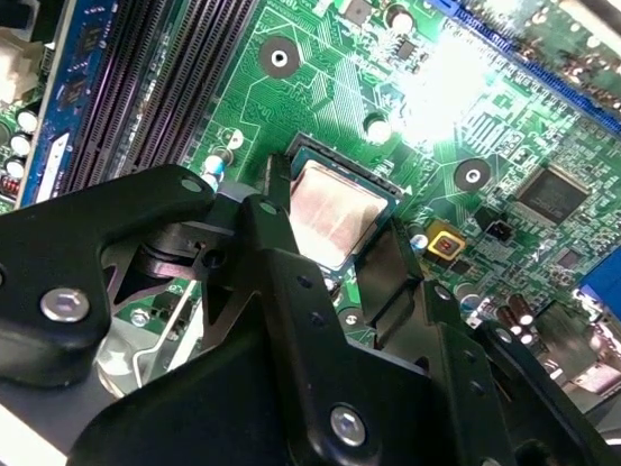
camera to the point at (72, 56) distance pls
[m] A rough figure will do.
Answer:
About 0.11 m from the camera.
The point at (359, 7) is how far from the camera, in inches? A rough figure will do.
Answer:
Maybe 5 in.
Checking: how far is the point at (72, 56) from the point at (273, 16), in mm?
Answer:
The distance is about 55 mm.
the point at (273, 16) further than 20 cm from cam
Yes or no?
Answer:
No.
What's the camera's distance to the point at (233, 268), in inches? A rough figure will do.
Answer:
Roughly 4 in.
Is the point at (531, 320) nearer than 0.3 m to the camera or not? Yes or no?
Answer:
Yes.
